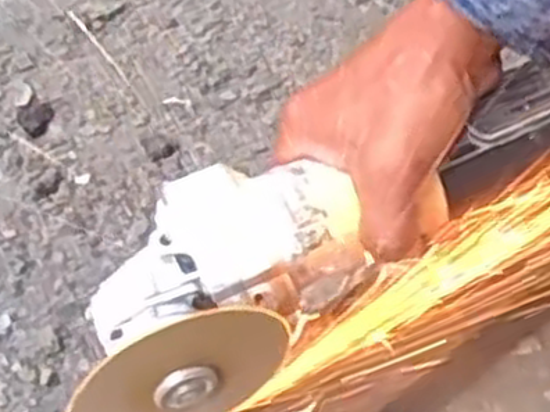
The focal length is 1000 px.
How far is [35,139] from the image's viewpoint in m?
0.746

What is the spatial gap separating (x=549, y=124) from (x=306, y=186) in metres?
0.120

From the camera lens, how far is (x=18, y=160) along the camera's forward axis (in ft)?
2.395

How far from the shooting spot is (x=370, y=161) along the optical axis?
43.8cm

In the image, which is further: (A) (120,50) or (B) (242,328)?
(A) (120,50)

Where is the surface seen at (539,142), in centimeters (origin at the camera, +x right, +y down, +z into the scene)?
(12.5, -3.0, 47.3)

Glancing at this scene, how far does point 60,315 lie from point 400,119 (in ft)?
0.963

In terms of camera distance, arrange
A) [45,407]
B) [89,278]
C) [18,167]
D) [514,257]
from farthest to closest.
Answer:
1. [18,167]
2. [89,278]
3. [45,407]
4. [514,257]

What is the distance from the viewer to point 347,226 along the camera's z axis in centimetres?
45.8

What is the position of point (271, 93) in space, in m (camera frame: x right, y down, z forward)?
(-0.003, -0.086, 0.764)

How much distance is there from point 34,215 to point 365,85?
0.327 m

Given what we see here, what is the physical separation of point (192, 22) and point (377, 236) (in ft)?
1.433

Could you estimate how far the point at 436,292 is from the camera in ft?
1.628

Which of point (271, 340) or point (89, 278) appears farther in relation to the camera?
point (89, 278)

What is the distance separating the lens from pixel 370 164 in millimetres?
438

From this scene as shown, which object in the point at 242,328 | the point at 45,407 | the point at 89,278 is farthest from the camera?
the point at 89,278

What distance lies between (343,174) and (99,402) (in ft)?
0.493

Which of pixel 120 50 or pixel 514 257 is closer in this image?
pixel 514 257

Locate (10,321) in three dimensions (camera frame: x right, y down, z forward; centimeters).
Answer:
(-16.9, 7.3, 63.3)

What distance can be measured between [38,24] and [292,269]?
47.7 centimetres

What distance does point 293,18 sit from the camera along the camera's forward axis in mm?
821

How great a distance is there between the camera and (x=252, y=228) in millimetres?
452

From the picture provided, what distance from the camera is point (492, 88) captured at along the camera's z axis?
47.6cm
